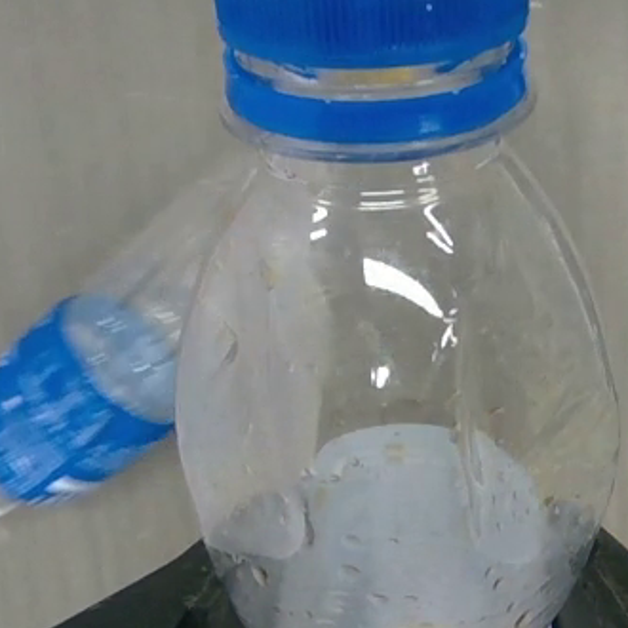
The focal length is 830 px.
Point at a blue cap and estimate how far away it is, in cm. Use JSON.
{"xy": [320, 8], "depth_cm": 6.7}
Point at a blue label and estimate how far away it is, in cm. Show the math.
Location: (52, 436)
Edge pixels: (3, 355), (103, 480)
Size in the image = √((103 − 3)² + (480 − 355)²) = 160 px
True size ≈ 6.1 cm
Distance from the camera = focal length × true size ÷ size in the image = 830 × 6.1 ÷ 160 = 31.6 cm
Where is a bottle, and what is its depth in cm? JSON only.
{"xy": [398, 431], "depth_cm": 8.3}
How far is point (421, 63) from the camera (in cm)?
7.0
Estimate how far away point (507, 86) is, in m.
0.077
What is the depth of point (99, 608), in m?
0.090
